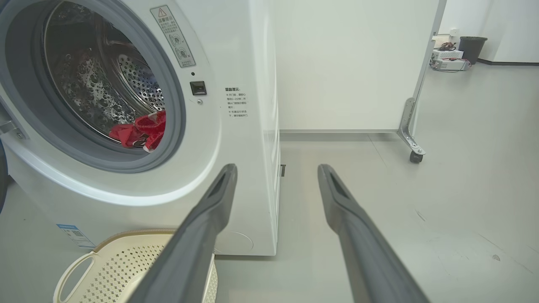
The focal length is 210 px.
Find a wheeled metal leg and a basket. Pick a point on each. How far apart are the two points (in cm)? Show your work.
Wheeled metal leg: at (416, 156), depth ≈ 79.8 cm
Basket: at (124, 256), depth ≈ 46.6 cm
Difference across the image ≈ 93.6 cm
Depth difference = 79.8 − 46.6 = 33.2 cm
Total distance = √(difference across the image² + depth difference²) = √(93.6² + 33.2²) = 99.3 cm
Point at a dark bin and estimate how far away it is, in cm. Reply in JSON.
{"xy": [472, 43], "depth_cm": 206.0}
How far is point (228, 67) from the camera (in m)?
0.26
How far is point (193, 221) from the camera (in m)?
0.07
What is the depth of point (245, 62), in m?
0.26
